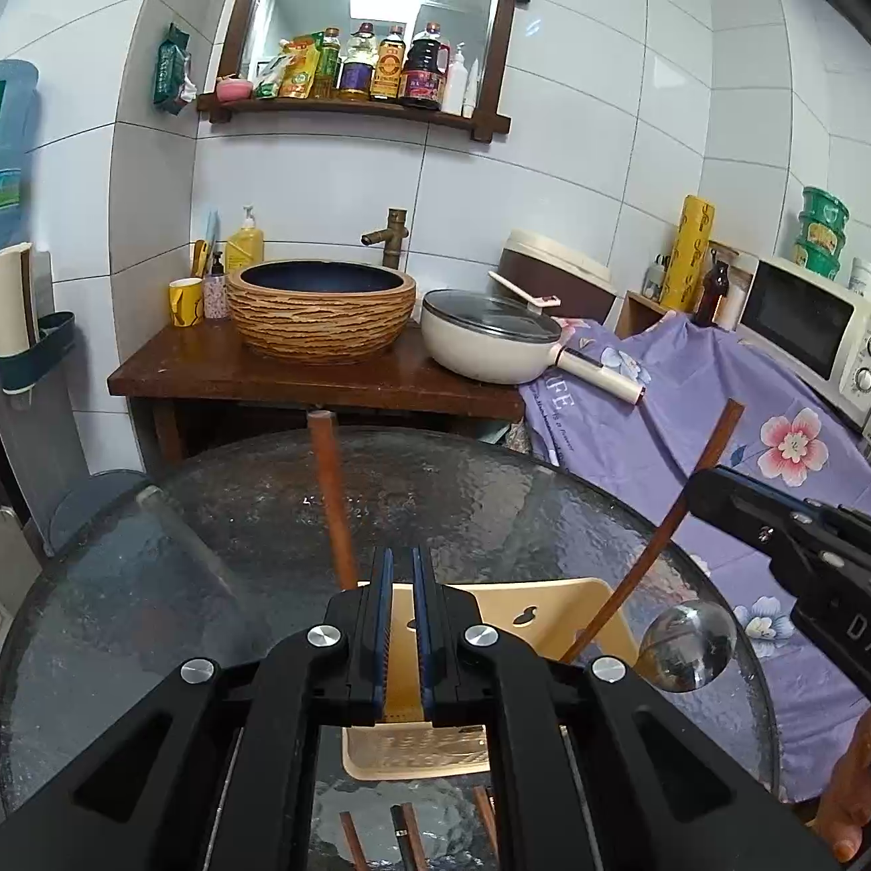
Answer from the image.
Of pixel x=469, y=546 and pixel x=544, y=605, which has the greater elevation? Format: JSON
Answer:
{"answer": "pixel x=544, y=605"}
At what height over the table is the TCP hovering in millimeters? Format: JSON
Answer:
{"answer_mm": 212}
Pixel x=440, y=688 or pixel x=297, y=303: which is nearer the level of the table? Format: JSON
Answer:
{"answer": "pixel x=297, y=303"}
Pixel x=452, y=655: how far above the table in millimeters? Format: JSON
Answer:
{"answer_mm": 240}
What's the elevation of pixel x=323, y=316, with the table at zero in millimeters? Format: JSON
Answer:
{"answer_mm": 112}
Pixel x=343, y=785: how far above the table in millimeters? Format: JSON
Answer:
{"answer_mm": 0}
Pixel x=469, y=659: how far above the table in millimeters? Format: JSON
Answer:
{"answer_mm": 241}
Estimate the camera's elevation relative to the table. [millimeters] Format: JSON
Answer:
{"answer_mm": 314}
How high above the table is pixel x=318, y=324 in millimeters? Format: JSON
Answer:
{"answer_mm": 96}
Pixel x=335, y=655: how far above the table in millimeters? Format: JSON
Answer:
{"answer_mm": 237}
